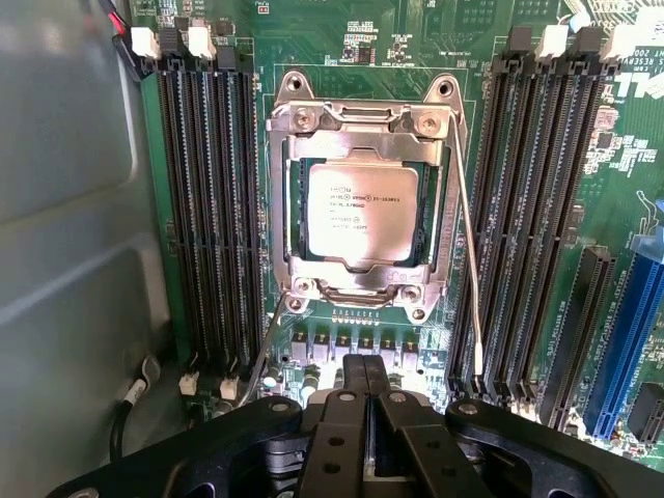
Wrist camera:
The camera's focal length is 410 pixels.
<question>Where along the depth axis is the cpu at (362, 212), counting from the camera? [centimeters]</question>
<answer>16.3 centimeters.</answer>
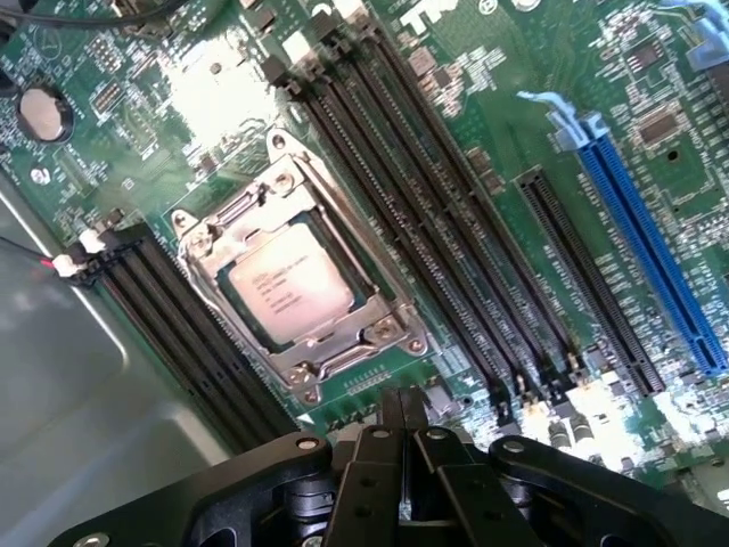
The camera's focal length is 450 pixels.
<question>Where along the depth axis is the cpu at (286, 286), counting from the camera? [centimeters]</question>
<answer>17.9 centimeters.</answer>
